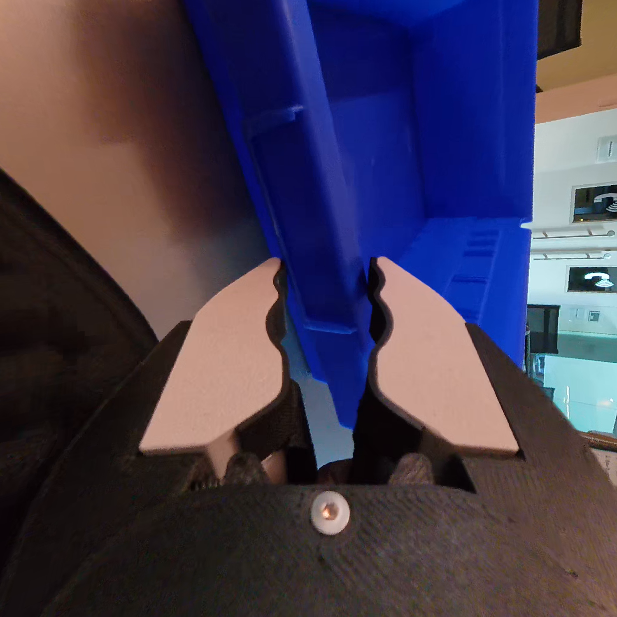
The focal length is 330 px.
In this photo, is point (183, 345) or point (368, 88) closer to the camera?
point (183, 345)

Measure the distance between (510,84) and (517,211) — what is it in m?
0.114

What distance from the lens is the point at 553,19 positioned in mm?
1586

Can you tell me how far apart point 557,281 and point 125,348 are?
5.631 m

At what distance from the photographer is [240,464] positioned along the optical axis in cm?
6.2

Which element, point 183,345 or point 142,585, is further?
point 183,345

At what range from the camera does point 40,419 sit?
2.98 inches

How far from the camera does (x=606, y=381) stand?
443.9 centimetres

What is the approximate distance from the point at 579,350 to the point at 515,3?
19.156ft

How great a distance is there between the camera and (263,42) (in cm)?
8.4

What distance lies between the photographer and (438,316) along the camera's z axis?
0.094 metres

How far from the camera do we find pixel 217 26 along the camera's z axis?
8.7 centimetres

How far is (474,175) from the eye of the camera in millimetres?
313

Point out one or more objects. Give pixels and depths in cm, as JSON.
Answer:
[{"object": "blue plastic bin", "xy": [362, 60], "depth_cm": 20.9}]

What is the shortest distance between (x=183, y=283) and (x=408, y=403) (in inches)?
3.49

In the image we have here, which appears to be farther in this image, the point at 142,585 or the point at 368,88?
the point at 368,88

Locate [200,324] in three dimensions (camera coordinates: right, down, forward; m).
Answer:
(-0.029, 0.004, 0.095)

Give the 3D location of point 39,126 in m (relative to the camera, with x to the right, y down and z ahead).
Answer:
(-0.067, -0.046, 0.085)
